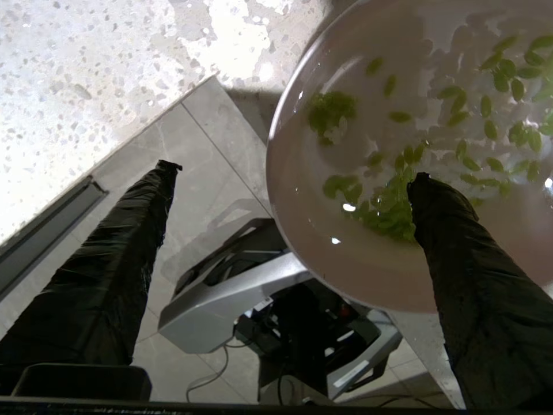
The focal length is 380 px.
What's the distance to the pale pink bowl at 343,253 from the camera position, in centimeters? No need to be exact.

16

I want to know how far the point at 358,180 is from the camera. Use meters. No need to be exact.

0.17

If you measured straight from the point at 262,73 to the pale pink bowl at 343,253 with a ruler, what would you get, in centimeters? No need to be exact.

8

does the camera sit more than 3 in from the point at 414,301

yes

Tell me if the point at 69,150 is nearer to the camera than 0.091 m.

no

